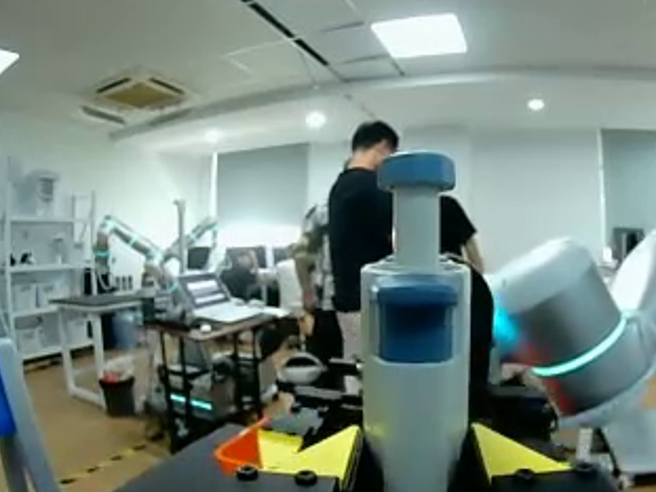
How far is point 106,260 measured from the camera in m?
2.810

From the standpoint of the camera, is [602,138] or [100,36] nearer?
[100,36]

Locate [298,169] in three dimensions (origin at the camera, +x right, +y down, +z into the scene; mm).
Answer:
(-409, -1011, 5954)

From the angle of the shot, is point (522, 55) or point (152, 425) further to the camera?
point (522, 55)

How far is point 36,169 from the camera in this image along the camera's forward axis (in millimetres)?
4064

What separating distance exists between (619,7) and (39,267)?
5.359 m

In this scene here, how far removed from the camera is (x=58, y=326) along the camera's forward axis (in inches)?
155.76

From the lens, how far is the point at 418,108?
4438 mm

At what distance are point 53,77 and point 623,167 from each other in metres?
6.067

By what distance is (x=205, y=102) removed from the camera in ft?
14.776

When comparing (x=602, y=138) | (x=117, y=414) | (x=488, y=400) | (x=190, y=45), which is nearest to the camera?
(x=488, y=400)

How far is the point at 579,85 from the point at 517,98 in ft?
2.219

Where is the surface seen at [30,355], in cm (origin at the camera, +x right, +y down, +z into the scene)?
(-297.1, 100.5, 359.2)

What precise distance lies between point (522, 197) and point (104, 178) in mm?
4981

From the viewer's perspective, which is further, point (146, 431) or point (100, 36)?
point (100, 36)

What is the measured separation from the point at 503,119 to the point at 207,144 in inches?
146.22

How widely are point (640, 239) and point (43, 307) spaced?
20.934ft

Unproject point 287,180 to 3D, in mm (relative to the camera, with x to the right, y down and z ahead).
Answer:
(-552, -877, 6007)

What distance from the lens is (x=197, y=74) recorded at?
369.9cm

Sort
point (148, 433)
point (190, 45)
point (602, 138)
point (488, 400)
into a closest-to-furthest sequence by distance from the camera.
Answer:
point (488, 400), point (148, 433), point (190, 45), point (602, 138)

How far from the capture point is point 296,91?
13.658 feet

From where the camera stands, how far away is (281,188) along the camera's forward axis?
603.5 centimetres

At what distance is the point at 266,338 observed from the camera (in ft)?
7.253
